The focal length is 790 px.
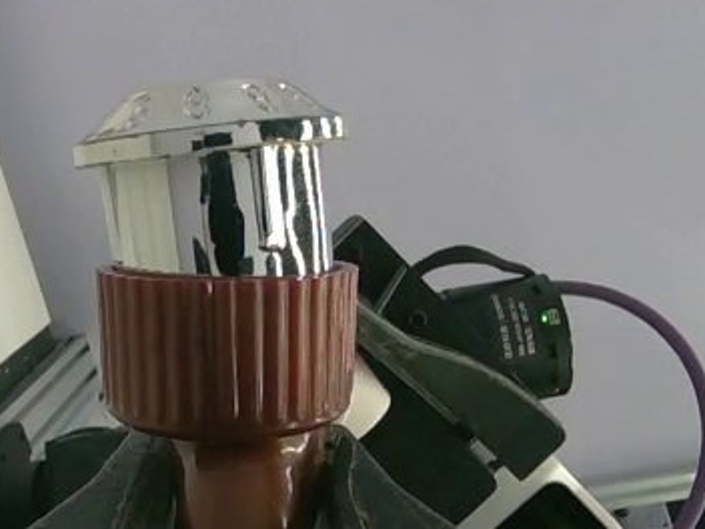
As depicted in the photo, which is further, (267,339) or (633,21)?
(633,21)

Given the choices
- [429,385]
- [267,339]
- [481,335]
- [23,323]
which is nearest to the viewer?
[267,339]

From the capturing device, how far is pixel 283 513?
0.328 ft

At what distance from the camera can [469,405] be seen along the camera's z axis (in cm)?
24.1

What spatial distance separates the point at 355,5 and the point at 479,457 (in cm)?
59.7

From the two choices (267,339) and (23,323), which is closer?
(267,339)

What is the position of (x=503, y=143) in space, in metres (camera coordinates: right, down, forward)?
(0.145, -0.116, 0.798)

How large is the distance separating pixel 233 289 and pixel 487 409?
161 mm

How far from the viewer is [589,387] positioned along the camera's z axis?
85.2 centimetres

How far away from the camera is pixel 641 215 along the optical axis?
0.813 metres

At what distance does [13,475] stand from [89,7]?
0.465 m

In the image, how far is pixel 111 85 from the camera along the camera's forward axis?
78.7 cm

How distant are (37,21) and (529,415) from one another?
2.307 ft

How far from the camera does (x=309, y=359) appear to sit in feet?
0.342

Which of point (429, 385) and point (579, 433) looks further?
point (579, 433)

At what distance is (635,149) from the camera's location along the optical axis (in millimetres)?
799

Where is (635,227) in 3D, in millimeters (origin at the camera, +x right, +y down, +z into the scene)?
(277, -35, 815)

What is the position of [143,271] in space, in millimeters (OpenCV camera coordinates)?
(-28, 1, 105)

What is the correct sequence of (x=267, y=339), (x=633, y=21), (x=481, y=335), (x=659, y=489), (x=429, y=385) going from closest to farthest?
(x=267, y=339) → (x=429, y=385) → (x=481, y=335) → (x=633, y=21) → (x=659, y=489)

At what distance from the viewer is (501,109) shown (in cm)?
79.1

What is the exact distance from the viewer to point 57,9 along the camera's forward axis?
2.530 feet

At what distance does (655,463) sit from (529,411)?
697mm

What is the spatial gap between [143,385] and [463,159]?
0.722 meters
